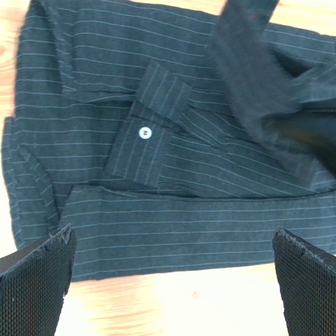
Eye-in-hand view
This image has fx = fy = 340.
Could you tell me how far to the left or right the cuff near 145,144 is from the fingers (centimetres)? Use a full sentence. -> Taken left-right from the claw, the cuff near 145,144 is located 3.0 centimetres to the left.
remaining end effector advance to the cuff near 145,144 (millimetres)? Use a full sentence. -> The forward offset of the cuff near 145,144 from the gripper's fingertips along the gripper's axis is 170 millimetres.
